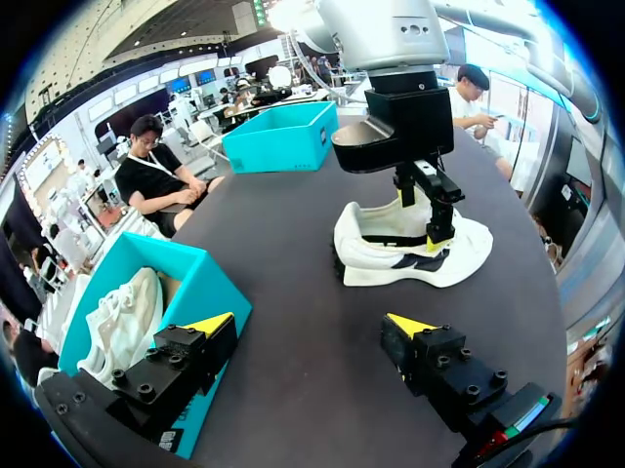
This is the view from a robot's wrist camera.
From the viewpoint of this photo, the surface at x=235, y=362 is ten inches away.
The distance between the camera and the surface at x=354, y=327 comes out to eleven inches.
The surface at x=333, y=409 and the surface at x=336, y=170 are twenty-two inches apart.
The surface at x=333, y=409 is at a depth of eight inches.
